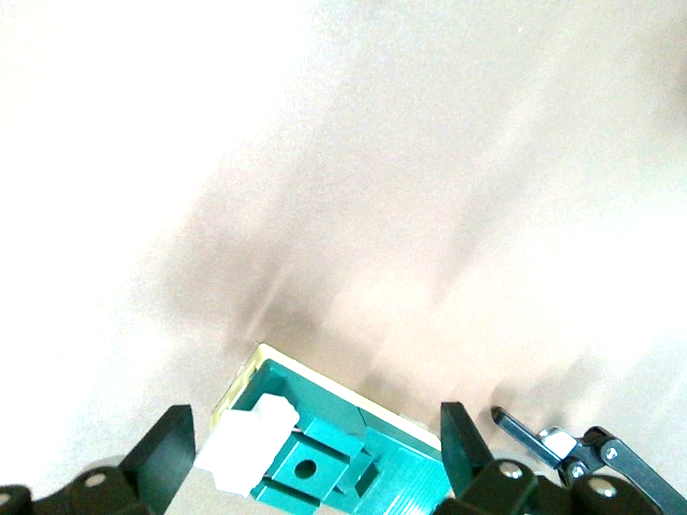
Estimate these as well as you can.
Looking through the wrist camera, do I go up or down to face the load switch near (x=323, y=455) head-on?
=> Down.
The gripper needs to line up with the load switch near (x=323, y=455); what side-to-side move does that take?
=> Right: 0.2 centimeters.
